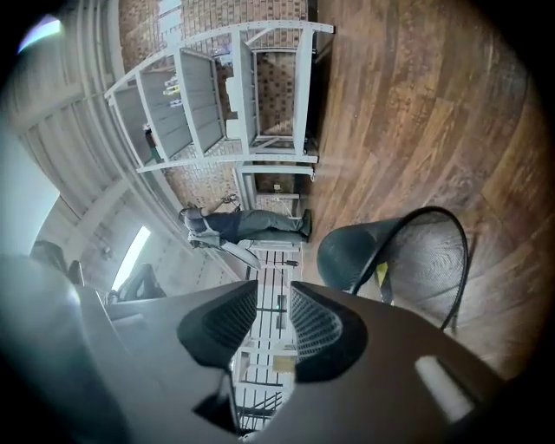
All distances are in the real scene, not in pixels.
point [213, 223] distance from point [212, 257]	283 centimeters
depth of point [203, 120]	87 centimeters
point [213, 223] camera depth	118 centimeters
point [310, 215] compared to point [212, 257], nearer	point [310, 215]
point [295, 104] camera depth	91 centimeters
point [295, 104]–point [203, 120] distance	79 centimeters
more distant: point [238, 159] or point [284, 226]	point [284, 226]
